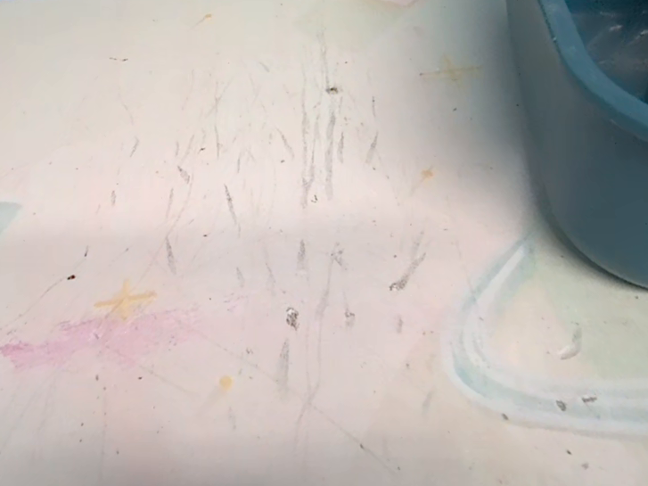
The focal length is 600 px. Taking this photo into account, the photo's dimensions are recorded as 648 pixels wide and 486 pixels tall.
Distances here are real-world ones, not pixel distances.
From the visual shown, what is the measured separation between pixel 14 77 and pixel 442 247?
25.6 centimetres

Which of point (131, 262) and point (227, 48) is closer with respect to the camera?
point (131, 262)

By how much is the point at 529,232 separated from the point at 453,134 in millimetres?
62

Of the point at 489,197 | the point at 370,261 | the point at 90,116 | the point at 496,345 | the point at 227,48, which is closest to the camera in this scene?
the point at 496,345

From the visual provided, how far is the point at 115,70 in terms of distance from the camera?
32.6cm

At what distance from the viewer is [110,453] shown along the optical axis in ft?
0.609

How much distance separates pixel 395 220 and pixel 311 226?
3.4 cm

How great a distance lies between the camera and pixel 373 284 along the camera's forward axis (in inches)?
9.09

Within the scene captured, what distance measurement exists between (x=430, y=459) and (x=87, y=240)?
159 millimetres

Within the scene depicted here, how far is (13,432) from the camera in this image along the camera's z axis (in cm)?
19.0

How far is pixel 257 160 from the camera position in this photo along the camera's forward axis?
10.91 inches

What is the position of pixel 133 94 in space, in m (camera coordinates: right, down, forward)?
(-0.105, -0.073, 0.312)

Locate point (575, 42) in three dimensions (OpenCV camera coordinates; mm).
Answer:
(74, -56, 194)

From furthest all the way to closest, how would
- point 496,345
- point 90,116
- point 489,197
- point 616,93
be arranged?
point 90,116, point 489,197, point 496,345, point 616,93

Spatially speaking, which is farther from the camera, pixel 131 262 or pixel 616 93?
pixel 131 262

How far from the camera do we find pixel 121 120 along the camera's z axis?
299 millimetres

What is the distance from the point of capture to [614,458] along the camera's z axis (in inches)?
7.39

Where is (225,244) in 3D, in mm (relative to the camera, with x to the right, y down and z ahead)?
(-43, 2, 244)

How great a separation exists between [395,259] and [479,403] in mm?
62

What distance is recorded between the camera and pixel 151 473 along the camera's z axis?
0.182 metres

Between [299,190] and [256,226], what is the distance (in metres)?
0.026

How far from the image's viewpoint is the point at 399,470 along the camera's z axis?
185 mm

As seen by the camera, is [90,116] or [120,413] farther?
[90,116]
